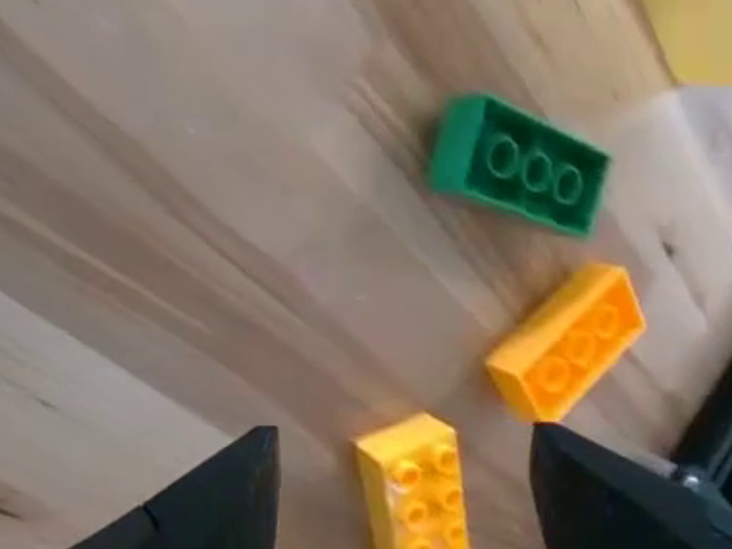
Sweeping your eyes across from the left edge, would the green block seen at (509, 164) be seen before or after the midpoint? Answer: After
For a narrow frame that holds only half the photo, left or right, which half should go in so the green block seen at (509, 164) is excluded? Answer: Left
